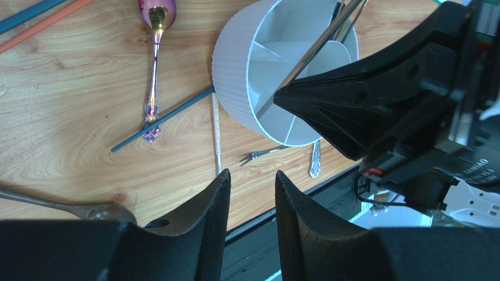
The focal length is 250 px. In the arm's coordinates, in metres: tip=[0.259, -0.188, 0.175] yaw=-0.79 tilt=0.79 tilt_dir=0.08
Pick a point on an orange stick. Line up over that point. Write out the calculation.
Orange stick: at (32, 31)
Where the gripper would land: (171, 121)
Error right in the picture ≈ -0.104 m
Error up in the picture ≈ 0.086 m
Picture right, in the arm's axes = (cos(yaw), sin(yaw)) = (cos(-0.79), sin(-0.79)) = (0.704, -0.710)
Picture up, in the arm's axes = (-sin(yaw), cos(yaw)) = (0.710, 0.704)
Move = error right × picture right + error up × picture up = -0.104 × (0.704, -0.710) + 0.086 × (0.710, 0.704) = (-0.012, 0.134) m
New position = tip + move = (0.259, -0.188) + (-0.012, 0.134) = (0.247, -0.054) m
Distance to move = √((-0.012)² + 0.134²) = 0.135 m
Lined up already (within 0.02 m)? 0.135 ≥ 0.02, so no
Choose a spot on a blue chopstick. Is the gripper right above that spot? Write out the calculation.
Blue chopstick: at (198, 98)
Where the gripper would land: (171, 121)
Error right in the picture ≈ 0.030 m
Error up in the picture ≈ 0.026 m
Picture right, in the arm's axes = (cos(yaw), sin(yaw)) = (cos(-0.79), sin(-0.79)) = (0.704, -0.710)
Picture up, in the arm's axes = (-sin(yaw), cos(yaw)) = (0.710, 0.704)
Move = error right × picture right + error up × picture up = 0.030 × (0.704, -0.710) + 0.026 × (0.710, 0.704) = (0.040, -0.003) m
New position = tip + move = (0.259, -0.188) + (0.040, -0.003) = (0.299, -0.191) m
Distance to move = √(0.040² + (-0.003)²) = 0.040 m
Lined up (within 0.02 m)? 0.040 ≥ 0.02, so no
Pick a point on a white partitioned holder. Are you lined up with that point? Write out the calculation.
White partitioned holder: at (270, 34)
Where the gripper would land: (171, 121)
Error right in the picture ≈ 0.118 m
Error up in the picture ≈ 0.097 m
Picture right, in the arm's axes = (cos(yaw), sin(yaw)) = (cos(-0.79), sin(-0.79)) = (0.704, -0.710)
Picture up, in the arm's axes = (-sin(yaw), cos(yaw)) = (0.710, 0.704)
Move = error right × picture right + error up × picture up = 0.118 × (0.704, -0.710) + 0.097 × (0.710, 0.704) = (0.152, -0.015) m
New position = tip + move = (0.259, -0.188) + (0.152, -0.015) = (0.411, -0.203) m
Distance to move = √(0.152² + (-0.015)²) = 0.153 m
Lined up (within 0.02 m)? 0.153 ≥ 0.02, so no
